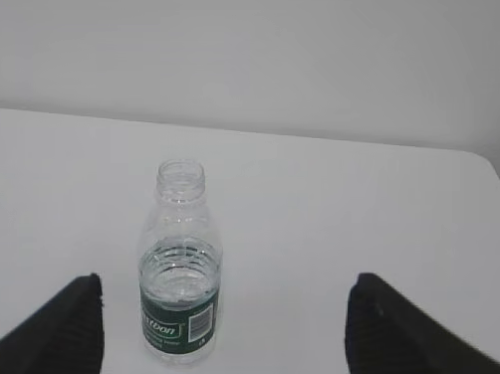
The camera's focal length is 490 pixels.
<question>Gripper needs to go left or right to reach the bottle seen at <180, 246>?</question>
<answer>left</answer>
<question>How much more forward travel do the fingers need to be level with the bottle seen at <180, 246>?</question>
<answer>177 mm</answer>
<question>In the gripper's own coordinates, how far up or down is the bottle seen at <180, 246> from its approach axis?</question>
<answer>94 mm down</answer>
